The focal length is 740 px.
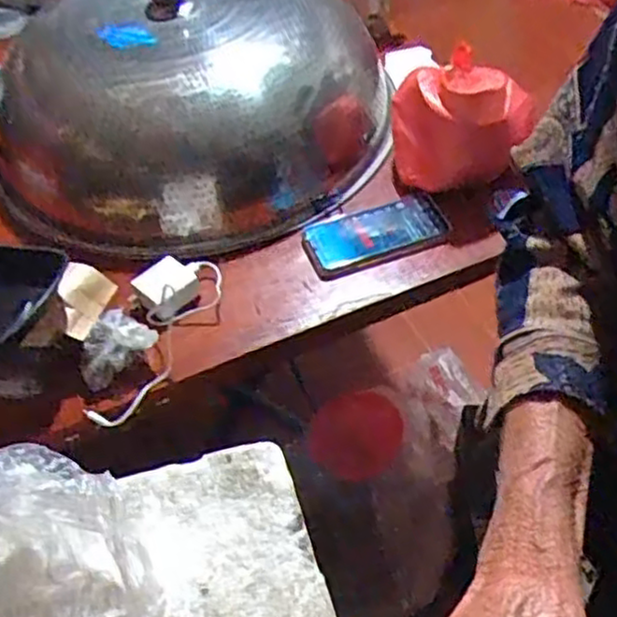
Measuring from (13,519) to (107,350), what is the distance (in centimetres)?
36.4

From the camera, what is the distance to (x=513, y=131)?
91.1 centimetres

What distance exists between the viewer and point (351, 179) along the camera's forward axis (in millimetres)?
982

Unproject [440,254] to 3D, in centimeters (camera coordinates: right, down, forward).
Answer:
(15.3, -6.2, 85.9)

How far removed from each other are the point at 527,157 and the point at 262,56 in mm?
648

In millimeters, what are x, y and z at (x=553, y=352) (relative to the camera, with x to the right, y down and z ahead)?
(110, 20, 331)

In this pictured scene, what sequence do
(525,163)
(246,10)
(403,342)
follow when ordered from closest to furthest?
(525,163) → (246,10) → (403,342)

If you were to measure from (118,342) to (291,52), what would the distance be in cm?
44.0

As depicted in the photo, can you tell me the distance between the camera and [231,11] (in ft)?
3.041

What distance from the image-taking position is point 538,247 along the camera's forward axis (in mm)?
362

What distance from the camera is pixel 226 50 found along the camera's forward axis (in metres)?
0.929

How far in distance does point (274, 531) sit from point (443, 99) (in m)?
0.568

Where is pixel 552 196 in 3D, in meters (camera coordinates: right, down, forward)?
(0.120, -0.055, 0.367)

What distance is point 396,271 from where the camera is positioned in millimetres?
849

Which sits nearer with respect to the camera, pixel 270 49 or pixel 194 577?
pixel 194 577

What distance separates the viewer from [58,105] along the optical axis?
3.199 ft

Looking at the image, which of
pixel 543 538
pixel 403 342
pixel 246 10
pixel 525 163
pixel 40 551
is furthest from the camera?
pixel 403 342

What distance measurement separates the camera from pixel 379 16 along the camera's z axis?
1.208m

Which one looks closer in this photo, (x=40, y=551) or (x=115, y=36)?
(x=40, y=551)

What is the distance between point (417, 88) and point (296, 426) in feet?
1.650

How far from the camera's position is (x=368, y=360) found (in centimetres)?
156.7

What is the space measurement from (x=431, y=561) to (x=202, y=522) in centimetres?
64.7
